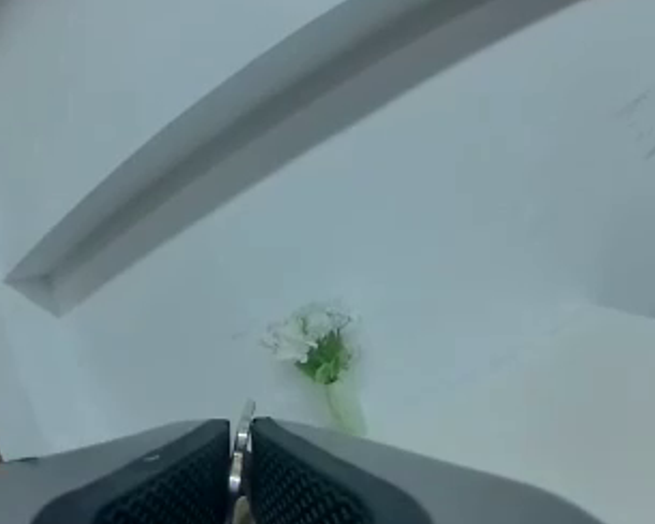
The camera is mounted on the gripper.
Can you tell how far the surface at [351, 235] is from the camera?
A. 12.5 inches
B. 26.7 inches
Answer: B. 26.7 inches
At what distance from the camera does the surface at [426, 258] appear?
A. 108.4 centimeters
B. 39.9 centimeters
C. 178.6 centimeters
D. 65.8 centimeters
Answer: D. 65.8 centimeters
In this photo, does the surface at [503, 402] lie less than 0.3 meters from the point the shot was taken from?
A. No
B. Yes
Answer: A. No
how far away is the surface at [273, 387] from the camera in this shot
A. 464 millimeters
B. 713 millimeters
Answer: B. 713 millimeters
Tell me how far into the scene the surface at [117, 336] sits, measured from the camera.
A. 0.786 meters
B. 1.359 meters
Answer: A. 0.786 meters
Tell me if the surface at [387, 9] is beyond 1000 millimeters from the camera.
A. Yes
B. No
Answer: B. No
